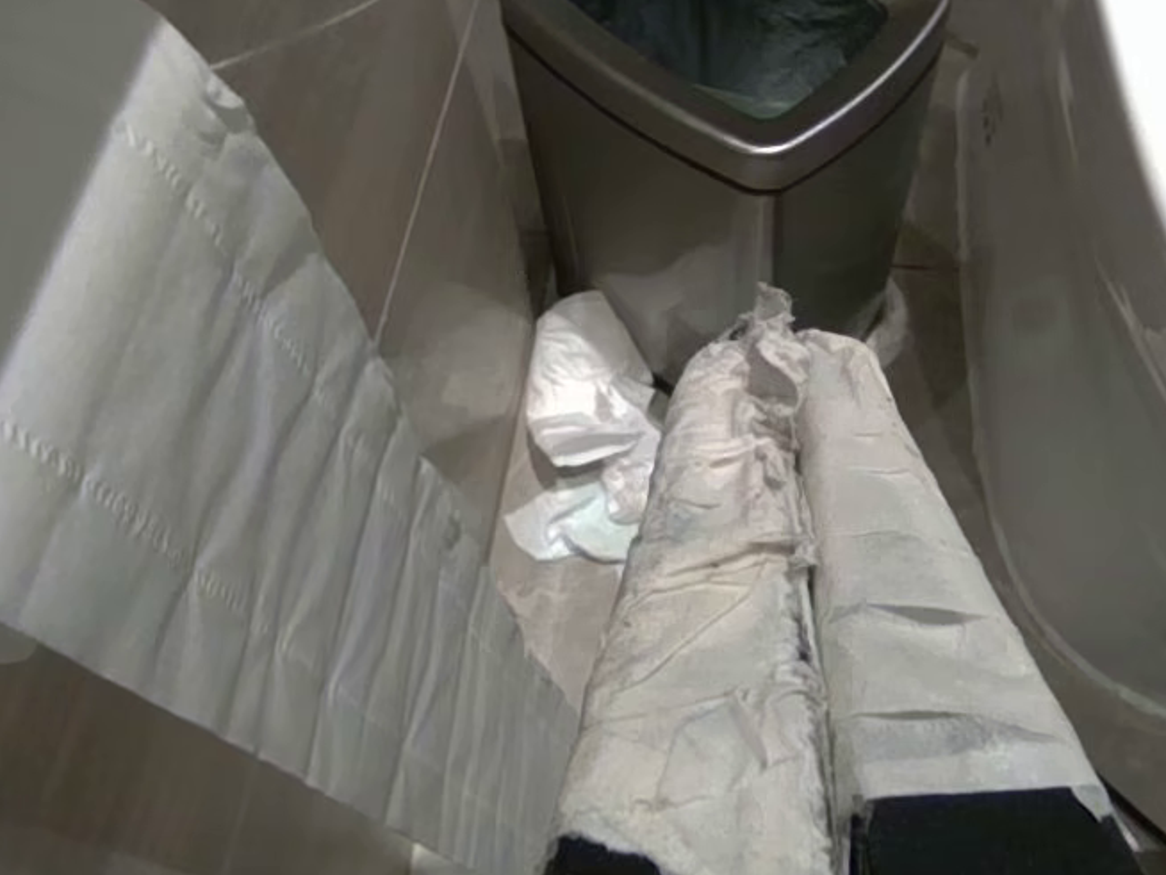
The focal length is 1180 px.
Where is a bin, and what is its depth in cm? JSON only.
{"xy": [726, 24], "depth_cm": 71.2}
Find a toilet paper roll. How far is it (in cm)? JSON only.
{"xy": [4, 394], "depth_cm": 15.8}
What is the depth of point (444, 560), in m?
0.360
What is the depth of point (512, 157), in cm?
75.8
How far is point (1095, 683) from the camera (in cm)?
77.5
